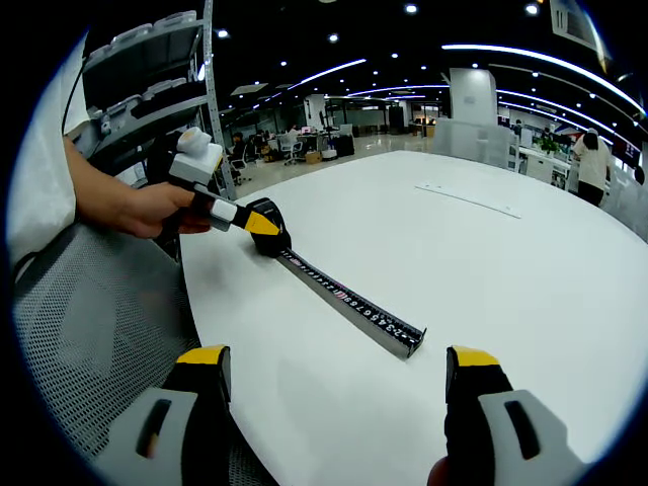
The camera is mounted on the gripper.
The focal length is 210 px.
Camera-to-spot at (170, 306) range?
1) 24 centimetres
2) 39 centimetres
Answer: 1
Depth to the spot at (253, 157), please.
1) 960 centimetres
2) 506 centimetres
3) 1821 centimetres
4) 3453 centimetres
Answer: 2
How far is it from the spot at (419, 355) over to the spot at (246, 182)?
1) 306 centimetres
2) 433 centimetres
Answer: 2
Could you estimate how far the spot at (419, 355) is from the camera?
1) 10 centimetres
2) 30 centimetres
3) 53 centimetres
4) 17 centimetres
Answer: 4
